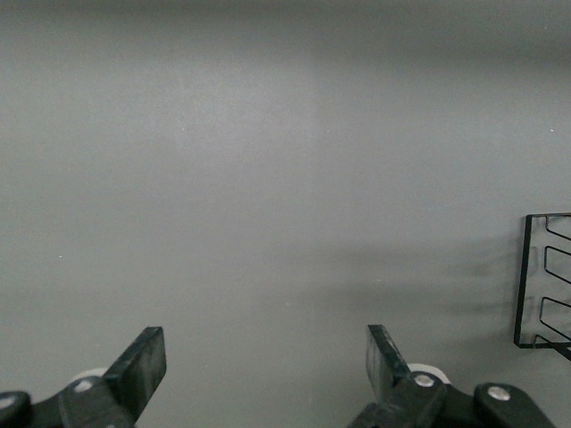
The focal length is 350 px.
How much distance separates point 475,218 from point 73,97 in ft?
2.202

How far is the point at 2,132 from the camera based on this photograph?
0.552 metres

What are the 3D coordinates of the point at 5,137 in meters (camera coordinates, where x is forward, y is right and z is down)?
(0.554, -0.456, -0.129)

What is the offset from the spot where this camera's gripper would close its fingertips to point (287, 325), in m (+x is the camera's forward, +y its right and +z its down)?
(0.427, 0.009, 0.121)

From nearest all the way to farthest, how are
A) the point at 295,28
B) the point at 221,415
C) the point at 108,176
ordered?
the point at 295,28 → the point at 108,176 → the point at 221,415

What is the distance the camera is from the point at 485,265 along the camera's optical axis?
568mm

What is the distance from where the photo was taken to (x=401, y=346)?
59.2cm

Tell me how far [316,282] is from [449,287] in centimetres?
22.2

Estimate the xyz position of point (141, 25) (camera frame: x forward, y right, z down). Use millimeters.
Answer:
(522, -224, -294)

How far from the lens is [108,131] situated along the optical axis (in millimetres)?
549

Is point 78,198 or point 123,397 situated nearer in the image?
point 123,397

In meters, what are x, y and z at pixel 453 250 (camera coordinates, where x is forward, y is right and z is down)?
(0.565, 0.271, 0.053)

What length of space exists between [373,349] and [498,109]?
1.757ft

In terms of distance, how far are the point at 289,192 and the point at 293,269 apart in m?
0.129

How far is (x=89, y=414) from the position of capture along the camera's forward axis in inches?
3.50

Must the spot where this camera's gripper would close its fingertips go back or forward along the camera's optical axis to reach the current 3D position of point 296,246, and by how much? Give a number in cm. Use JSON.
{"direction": "forward", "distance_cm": 40.6}

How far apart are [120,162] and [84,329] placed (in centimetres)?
30.2

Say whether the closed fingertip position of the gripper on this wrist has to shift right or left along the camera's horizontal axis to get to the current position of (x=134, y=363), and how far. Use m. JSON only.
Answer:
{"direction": "left", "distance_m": 0.044}

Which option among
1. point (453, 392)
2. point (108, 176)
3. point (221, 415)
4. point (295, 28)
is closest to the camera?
point (453, 392)

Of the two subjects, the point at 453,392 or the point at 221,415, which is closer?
the point at 453,392

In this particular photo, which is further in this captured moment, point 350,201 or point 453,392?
point 350,201

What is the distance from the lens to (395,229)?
0.562 m

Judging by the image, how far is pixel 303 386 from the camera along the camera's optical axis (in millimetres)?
608

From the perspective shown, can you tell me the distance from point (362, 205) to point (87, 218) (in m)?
0.454

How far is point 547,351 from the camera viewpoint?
1.928 feet

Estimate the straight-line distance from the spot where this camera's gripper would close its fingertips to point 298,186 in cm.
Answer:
40.7

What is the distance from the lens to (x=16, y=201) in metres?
0.569
